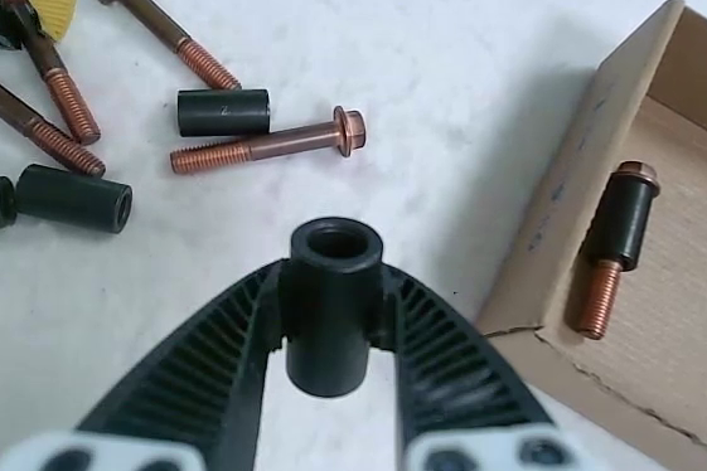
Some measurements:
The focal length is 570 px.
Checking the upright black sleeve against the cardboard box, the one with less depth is the upright black sleeve.
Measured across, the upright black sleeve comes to 0.02 meters.
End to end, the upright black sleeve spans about 0.04 meters.
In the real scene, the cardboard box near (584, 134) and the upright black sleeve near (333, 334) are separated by 0.15 meters, point to point.
